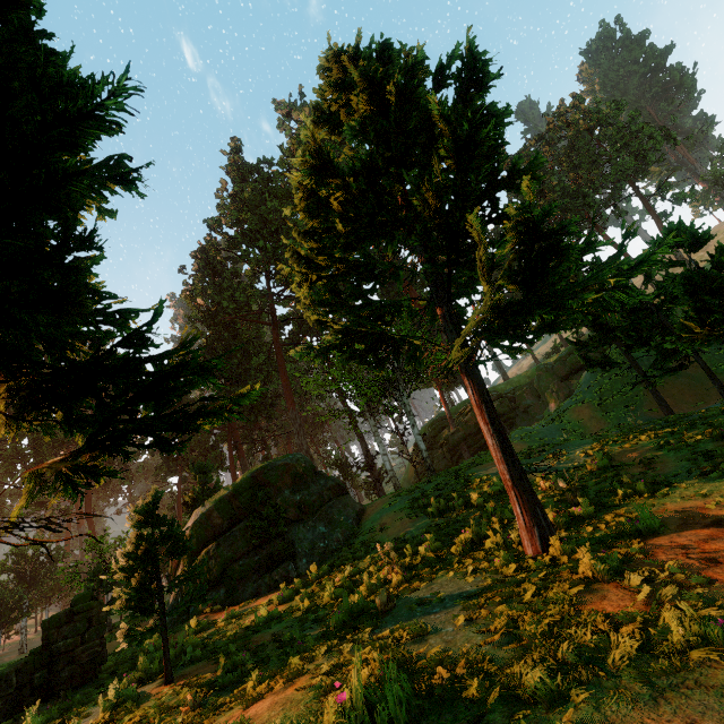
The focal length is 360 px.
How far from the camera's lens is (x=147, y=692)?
6.91 m

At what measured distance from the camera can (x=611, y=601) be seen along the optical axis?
156 inches

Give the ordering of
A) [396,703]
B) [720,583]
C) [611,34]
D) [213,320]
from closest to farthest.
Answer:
1. [396,703]
2. [720,583]
3. [213,320]
4. [611,34]

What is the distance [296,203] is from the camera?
8953 millimetres

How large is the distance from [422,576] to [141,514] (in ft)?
19.9

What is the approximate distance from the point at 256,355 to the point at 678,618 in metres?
36.8

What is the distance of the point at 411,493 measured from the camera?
15.8m

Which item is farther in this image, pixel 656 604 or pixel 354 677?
pixel 656 604

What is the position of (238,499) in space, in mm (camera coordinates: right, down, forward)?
(-5186, 5755, 15156)

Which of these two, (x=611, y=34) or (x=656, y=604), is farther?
(x=611, y=34)

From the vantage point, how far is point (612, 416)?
941 inches

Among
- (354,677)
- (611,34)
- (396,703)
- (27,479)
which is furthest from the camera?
(611,34)

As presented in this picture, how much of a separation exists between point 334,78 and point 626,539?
12321 millimetres

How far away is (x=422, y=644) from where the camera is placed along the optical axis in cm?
418

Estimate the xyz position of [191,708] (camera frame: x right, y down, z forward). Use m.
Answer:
(-2.43, 4.94, 5.16)

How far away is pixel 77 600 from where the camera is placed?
10.1 meters

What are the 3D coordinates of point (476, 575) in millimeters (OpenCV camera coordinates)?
(2039, 3787, 6430)

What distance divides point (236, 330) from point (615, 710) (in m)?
39.0

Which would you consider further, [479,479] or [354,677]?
[479,479]

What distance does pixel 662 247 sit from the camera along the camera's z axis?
14.3ft

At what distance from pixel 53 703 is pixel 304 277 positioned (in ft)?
37.7

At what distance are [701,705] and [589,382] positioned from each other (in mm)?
29271

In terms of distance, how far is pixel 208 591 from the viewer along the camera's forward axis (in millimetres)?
14133
